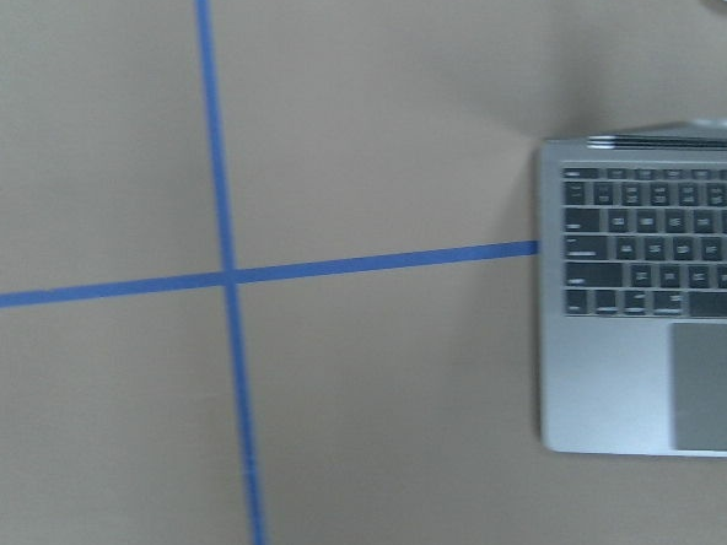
Is it more than 90 centimeters from the camera to pixel [660, 77]?
a) Yes
b) No
-> b) No
Tell me how far it is between pixel [59, 69] and pixel [628, 48].
a) 19.7 centimeters
b) 9.5 centimeters
c) 41.2 centimeters
-> c) 41.2 centimeters
Is the gap between the camera and pixel [653, 530] smaller than 86 centimeters?
a) Yes
b) No
-> a) Yes
what is distance of pixel [468, 395] to the camera
a) 14.9 centimeters
b) 39.9 centimeters
c) 24.4 centimeters
d) 65.3 centimeters
-> b) 39.9 centimeters
Any idea how far pixel [555, 308] is from pixel [217, 19]?
a) 31.9 centimeters
b) 100.3 centimeters
c) 56.5 centimeters
-> a) 31.9 centimeters
